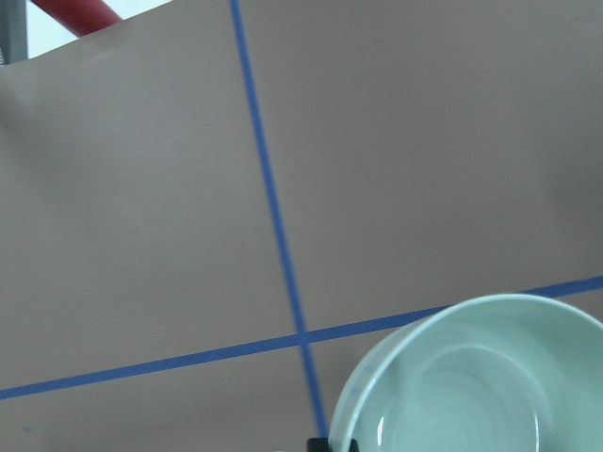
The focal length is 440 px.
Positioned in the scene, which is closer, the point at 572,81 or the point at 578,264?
the point at 578,264

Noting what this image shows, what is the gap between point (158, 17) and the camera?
0.49 metres

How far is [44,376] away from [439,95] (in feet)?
1.53

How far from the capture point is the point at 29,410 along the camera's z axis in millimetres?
429

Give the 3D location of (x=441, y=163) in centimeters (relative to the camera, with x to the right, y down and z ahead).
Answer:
(12.2, -5.7, 38.4)

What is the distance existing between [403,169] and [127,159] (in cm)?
28.3

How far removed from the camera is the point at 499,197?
14.46 inches

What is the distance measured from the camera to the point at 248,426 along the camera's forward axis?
0.38 metres

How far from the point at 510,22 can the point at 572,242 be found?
0.674 ft

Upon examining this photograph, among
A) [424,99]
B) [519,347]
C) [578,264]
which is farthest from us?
[424,99]

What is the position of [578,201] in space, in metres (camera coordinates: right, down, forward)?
(0.223, -0.021, 0.353)

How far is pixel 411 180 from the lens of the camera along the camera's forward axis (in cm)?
38.7

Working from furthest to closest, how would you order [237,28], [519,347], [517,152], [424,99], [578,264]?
[237,28] → [424,99] → [517,152] → [578,264] → [519,347]

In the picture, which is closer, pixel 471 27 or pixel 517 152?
pixel 517 152

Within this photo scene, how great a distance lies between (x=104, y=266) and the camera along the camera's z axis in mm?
442

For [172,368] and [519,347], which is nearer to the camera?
[519,347]

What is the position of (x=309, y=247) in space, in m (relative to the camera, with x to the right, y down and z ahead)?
(0.007, 0.017, 0.397)

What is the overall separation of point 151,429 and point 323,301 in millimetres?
196

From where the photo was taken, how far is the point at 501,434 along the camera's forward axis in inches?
8.43

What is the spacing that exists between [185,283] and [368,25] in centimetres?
30.7

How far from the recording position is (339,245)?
0.39m

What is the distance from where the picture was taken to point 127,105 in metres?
0.47

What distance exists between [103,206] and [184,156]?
0.332 ft
